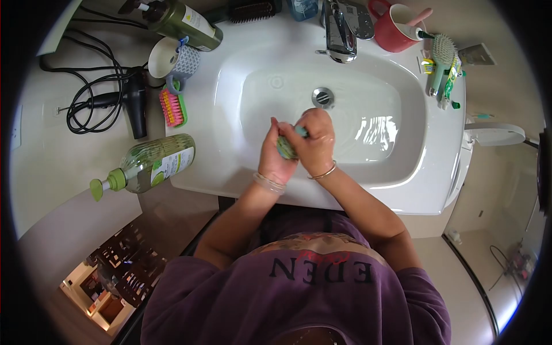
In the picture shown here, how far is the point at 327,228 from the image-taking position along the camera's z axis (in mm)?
357

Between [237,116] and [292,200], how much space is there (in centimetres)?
25.0

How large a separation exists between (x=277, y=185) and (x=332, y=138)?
0.423ft

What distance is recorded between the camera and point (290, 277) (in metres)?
0.182

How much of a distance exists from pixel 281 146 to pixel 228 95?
198 millimetres

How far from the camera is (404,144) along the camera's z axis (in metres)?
0.363

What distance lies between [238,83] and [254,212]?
31.5 centimetres

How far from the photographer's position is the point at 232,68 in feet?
1.178

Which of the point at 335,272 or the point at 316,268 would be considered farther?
the point at 316,268

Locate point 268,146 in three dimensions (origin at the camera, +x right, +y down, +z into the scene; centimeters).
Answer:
(-2.2, -4.9, 32.4)

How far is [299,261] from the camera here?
0.200 metres

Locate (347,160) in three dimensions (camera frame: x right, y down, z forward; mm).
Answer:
(181, -33, 459)

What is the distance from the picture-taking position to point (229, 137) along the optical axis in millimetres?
420

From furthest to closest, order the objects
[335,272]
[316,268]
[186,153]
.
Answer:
1. [186,153]
2. [316,268]
3. [335,272]

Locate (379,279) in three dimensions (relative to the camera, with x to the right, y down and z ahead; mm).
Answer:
(118, 128, 159)

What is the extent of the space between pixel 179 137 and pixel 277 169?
25.4 cm

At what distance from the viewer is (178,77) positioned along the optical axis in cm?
31.8

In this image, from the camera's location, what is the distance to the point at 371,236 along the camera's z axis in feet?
0.908

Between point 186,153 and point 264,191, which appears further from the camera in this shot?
point 186,153

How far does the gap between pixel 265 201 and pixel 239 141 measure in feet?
0.668

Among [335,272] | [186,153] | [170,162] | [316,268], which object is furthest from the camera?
[186,153]

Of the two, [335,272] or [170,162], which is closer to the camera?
[335,272]

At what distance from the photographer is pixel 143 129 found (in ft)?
1.246
